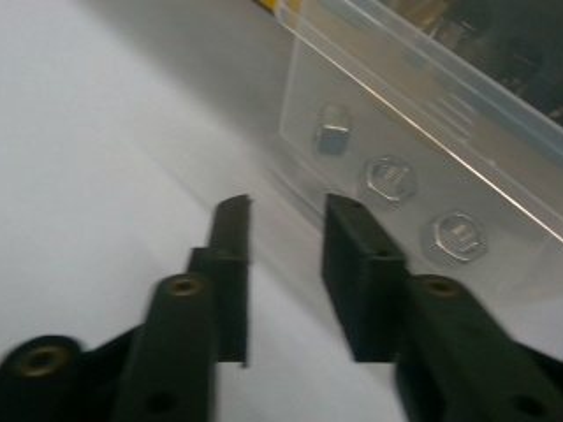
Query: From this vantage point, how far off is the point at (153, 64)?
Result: 8.4in
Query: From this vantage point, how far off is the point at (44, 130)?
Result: 7.3in
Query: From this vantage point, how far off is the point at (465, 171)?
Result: 8.3in
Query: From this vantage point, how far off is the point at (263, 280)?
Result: 6.6in
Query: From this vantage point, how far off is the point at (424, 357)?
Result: 2.5in
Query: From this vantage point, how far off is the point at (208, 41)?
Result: 9.0in
